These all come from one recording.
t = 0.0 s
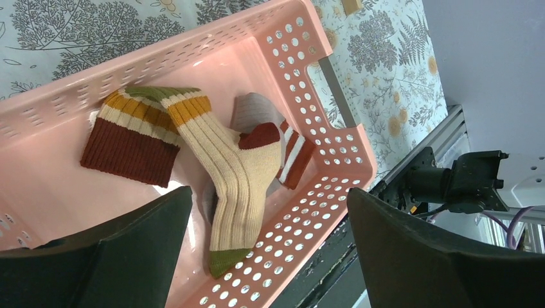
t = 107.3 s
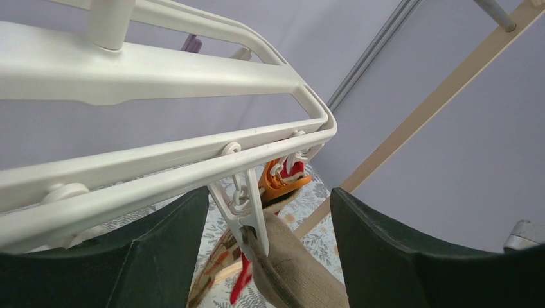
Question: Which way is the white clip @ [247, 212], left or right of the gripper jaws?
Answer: Left

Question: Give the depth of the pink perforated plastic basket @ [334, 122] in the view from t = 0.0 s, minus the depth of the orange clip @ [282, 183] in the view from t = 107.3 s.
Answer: 11.9 cm

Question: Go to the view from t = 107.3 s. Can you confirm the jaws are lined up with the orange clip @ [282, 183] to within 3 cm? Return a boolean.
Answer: False

